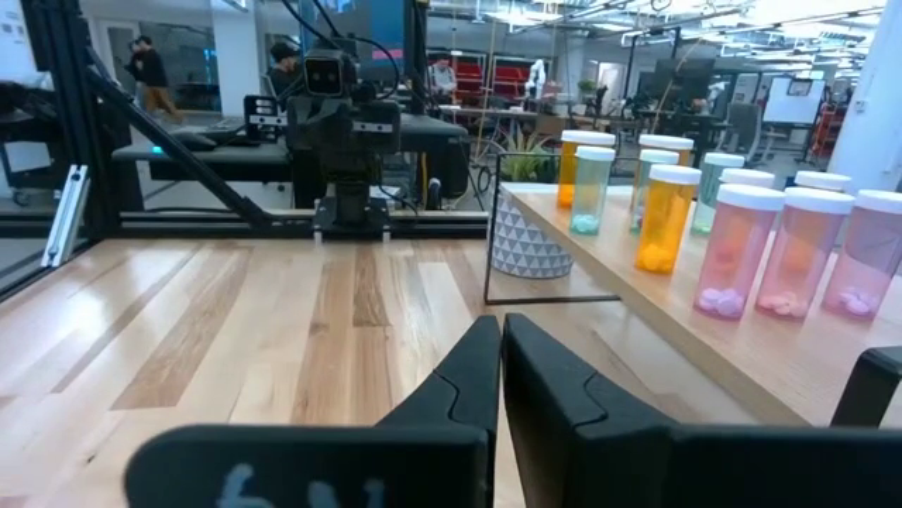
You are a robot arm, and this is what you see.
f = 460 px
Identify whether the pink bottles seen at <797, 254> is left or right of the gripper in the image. Should be right.
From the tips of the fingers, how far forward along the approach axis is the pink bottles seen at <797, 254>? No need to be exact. Estimated 11 centimeters.
